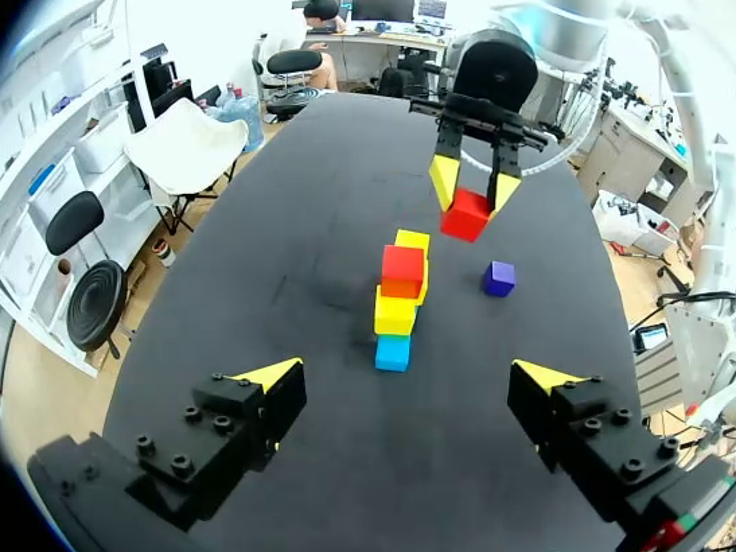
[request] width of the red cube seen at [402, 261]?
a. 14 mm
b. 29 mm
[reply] b
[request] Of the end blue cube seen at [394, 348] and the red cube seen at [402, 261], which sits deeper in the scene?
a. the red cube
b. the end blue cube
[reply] b
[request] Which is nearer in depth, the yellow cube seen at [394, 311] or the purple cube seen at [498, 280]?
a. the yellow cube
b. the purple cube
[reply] a
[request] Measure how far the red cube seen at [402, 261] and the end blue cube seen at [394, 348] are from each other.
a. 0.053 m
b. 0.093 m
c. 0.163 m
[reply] b
